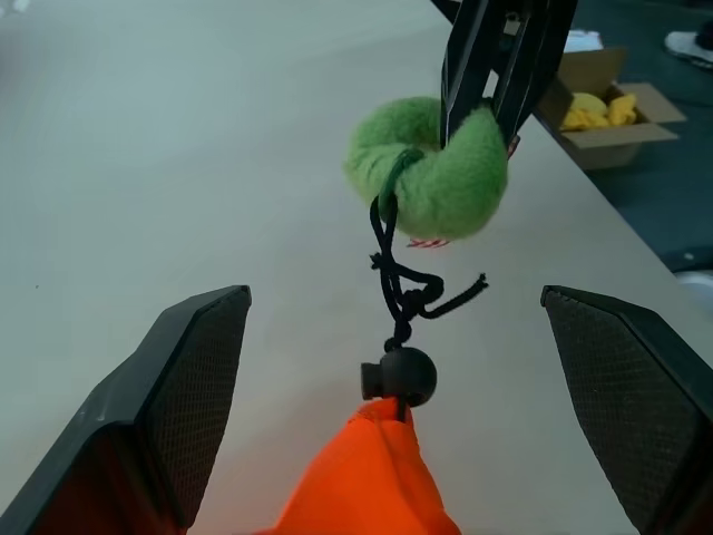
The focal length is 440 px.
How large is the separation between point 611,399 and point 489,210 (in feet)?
0.196

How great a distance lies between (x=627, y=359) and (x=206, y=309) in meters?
0.074

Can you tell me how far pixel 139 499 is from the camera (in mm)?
62

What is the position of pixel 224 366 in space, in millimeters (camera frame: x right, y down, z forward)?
(-26, 19, 87)

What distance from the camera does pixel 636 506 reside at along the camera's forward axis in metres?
0.070

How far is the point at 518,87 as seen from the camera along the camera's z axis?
0.446ft

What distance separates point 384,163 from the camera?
0.426ft

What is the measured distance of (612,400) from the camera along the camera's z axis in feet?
0.255

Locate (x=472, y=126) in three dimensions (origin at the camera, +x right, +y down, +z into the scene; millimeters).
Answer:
(35, -43, 131)

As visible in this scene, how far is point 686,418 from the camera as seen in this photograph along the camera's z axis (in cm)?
6.1

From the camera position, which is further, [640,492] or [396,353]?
[396,353]

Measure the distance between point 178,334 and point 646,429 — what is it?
0.251ft

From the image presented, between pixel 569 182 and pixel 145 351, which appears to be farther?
pixel 569 182

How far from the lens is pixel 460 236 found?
123mm

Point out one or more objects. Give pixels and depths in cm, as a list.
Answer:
- cardboard box (606, 113): 97.6 cm

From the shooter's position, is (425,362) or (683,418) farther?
(425,362)

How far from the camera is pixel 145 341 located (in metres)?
0.072
